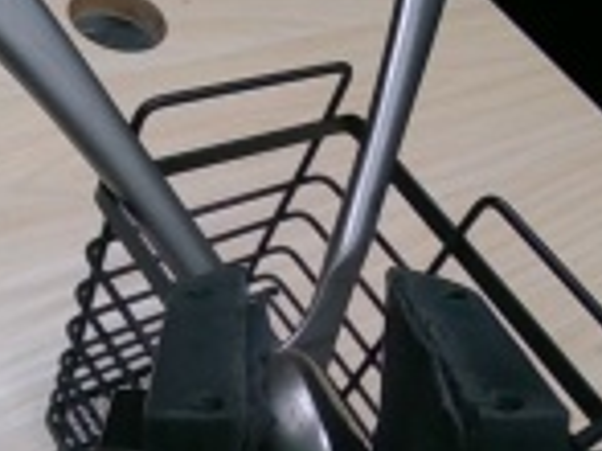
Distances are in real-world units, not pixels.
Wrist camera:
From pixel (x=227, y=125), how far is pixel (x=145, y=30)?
69 mm
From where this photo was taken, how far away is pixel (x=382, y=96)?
227 mm
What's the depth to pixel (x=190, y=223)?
202 mm
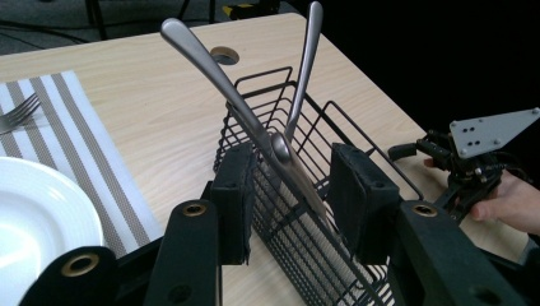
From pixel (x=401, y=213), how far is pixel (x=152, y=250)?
62 mm
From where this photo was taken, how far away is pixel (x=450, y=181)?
352 mm
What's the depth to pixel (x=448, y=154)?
368 mm
